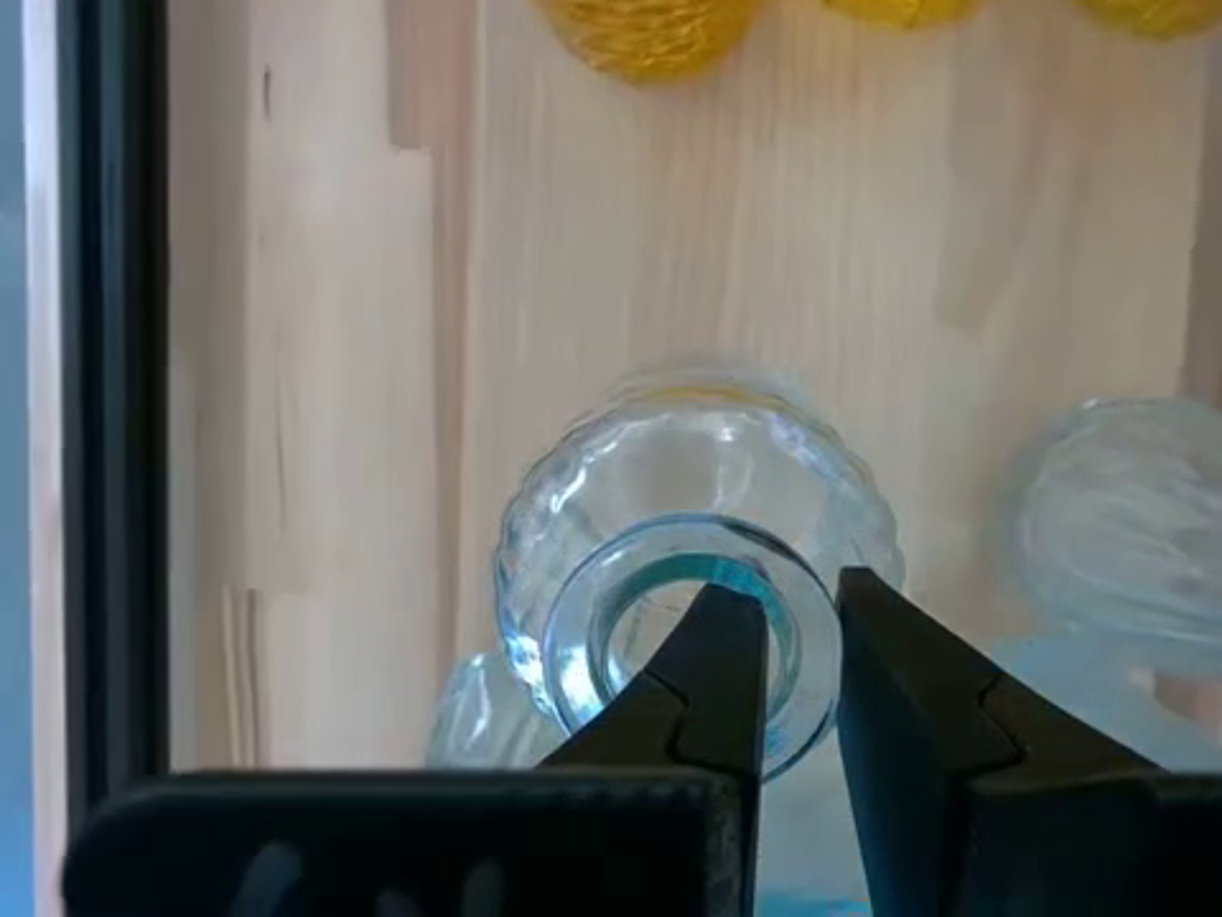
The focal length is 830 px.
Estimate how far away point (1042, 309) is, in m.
0.227
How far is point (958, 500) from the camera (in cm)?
23.1
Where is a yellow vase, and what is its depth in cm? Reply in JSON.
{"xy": [650, 39], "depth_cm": 21.0}
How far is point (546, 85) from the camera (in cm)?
22.2
